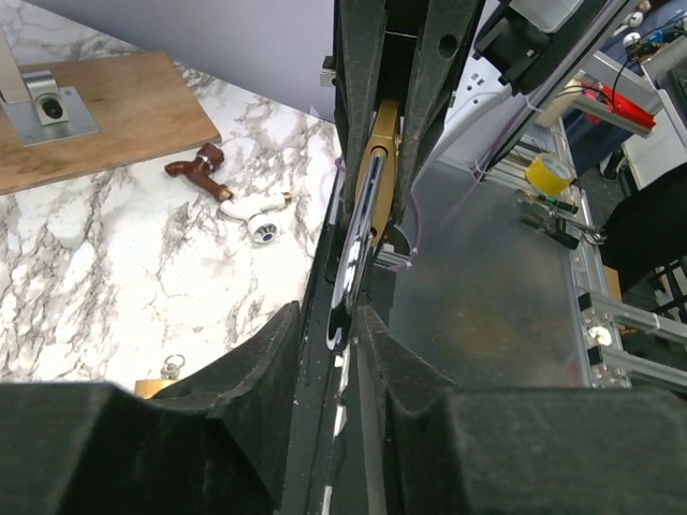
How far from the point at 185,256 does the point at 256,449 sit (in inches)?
21.84

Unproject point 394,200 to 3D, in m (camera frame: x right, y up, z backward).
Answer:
(0.023, 0.030, -0.201)

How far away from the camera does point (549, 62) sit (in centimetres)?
48.0

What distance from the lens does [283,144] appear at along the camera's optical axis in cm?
76.0

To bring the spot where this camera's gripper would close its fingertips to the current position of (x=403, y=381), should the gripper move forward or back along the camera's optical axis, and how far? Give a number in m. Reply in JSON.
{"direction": "back", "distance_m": 0.068}

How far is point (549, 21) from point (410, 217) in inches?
15.34

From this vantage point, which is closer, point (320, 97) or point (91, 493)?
point (91, 493)

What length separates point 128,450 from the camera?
0.038 metres

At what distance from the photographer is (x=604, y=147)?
4.933 ft

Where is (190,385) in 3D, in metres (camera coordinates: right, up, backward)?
(-0.030, -0.024, -0.080)

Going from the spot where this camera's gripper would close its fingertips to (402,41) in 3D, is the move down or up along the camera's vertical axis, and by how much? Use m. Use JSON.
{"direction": "up", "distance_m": 0.128}

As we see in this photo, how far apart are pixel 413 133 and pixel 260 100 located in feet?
2.243

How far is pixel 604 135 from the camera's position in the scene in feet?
4.774

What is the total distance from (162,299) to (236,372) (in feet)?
1.676

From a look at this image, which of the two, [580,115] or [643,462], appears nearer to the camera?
[643,462]

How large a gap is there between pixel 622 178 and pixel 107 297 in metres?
3.126

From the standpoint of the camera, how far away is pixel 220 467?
58 millimetres

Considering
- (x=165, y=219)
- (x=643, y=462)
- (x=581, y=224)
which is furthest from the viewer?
(x=581, y=224)

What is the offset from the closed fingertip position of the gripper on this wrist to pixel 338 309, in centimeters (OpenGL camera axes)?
(0.3, 0.1, -1.3)

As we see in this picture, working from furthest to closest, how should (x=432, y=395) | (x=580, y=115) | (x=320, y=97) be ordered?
1. (x=580, y=115)
2. (x=320, y=97)
3. (x=432, y=395)

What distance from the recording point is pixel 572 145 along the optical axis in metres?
1.552

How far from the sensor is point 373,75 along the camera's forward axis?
19.0cm

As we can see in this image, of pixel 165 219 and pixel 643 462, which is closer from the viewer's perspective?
pixel 643 462

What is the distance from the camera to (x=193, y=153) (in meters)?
0.681

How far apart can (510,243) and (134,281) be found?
66.4 centimetres

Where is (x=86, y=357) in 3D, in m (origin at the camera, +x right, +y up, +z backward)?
(-0.302, -0.111, -0.484)

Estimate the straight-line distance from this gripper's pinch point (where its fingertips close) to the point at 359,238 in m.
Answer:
0.034
